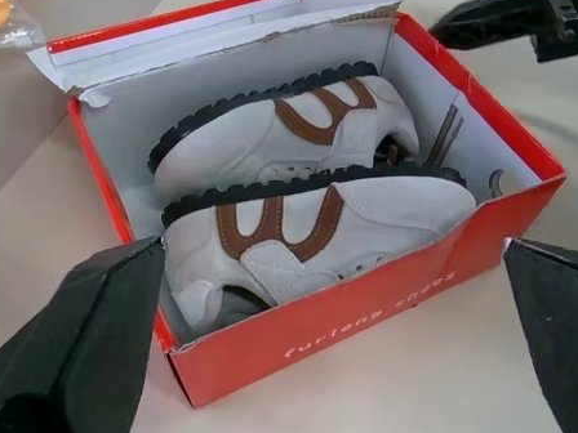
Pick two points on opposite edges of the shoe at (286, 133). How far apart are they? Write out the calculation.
Real span ≈ 14.2 cm
Endpoints: (151, 167), (404, 104)
Apparent span = √((404 - 151)² + (167 - 104)²) = 261 px
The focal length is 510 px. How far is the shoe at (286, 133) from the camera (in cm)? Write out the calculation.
Depth = focal length · real span / apparent span = 510 · 14.2 / 261 = 27.7 cm
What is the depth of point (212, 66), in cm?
26.6
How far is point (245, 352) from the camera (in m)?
0.204
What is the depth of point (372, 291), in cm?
21.8
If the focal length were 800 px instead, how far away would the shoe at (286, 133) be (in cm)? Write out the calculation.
Depth = focal length · real span / apparent span = 800 · 14.2 / 261 = 43.5 cm
